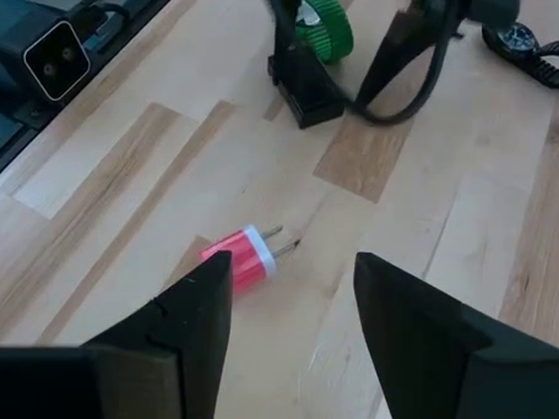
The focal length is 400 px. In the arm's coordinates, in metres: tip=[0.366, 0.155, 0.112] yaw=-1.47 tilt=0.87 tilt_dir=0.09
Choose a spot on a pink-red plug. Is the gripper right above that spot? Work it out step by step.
Pink-red plug: pixel (244, 243)
Where the gripper would land: (272, 345)
Error right in the picture ≈ -0.015 m
Error up in the picture ≈ 0.047 m
Picture right, in the arm's axes = (cos(yaw), sin(yaw)) = (cos(-1.47), sin(-1.47)) = (0.101, -0.995)
Picture up, in the arm's axes = (-sin(yaw), cos(yaw)) = (0.995, 0.101)
Move = error right × picture right + error up × picture up = -0.015 × (0.101, -0.995) + 0.047 × (0.995, 0.101) = (0.045, 0.020) m
Goal = tip + move = (0.366, 0.155) + (0.045, 0.020) = (0.411, 0.175) m
Distance to move = √(0.045² + 0.020²) = 0.049 m
Lined up (within 0.02 m)? 0.049 ≥ 0.02, so no
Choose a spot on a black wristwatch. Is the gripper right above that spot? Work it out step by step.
Black wristwatch: pixel (514, 43)
Where the gripper would land: (272, 345)
Error right in the picture ≈ 0.190 m
Error up in the picture ≈ 0.219 m
Picture right, in the arm's axes = (cos(yaw), sin(yaw)) = (cos(-1.47), sin(-1.47)) = (0.101, -0.995)
Picture up, in the arm's axes = (-sin(yaw), cos(yaw)) = (0.995, 0.101)
Move = error right × picture right + error up × picture up = 0.190 × (0.101, -0.995) + 0.219 × (0.995, 0.101) = (0.237, -0.167) m
Goal = tip + move = (0.366, 0.155) + (0.237, -0.167) = (0.603, -0.012) m
Distance to move = √(0.237² + (-0.167)²) = 0.290 m
Lined up (within 0.02 m)? 0.290 ≥ 0.02, so no
